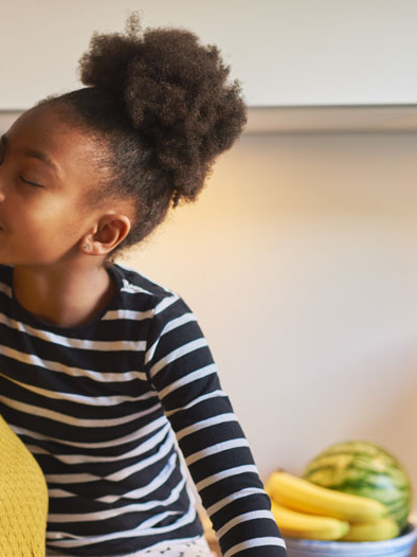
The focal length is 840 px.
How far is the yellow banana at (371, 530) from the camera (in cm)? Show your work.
Opposite edges: (342, 538), (401, 529)
True size ≈ 9.8 cm
Size in the image = √((401 - 342)² + (538 - 529)²) = 60 px
Distance = focal length · true size / size in the image = 840 · 9.8 / 60 = 137.2 cm
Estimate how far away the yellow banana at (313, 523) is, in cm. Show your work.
Opposite edges: (271, 510), (348, 531)
True size ≈ 13.0 cm
Size in the image = √((348 - 271)² + (531 - 510)²) = 80 px
Distance = focal length · true size / size in the image = 840 · 13.0 / 80 = 136.5 cm
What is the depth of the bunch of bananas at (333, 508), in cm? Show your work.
Opposite edges: (265, 489), (400, 531)
True size ≈ 23.1 cm
Size in the image = √((400 - 265)² + (531 - 489)²) = 141 px
Distance = focal length · true size / size in the image = 840 · 23.1 / 141 = 137.6 cm
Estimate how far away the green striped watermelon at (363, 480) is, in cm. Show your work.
Opposite edges: (312, 458), (411, 511)
True size ≈ 19.2 cm
Size in the image = √((411 - 312)² + (511 - 458)²) = 112 px
Distance = focal length · true size / size in the image = 840 · 19.2 / 112 = 144.0 cm
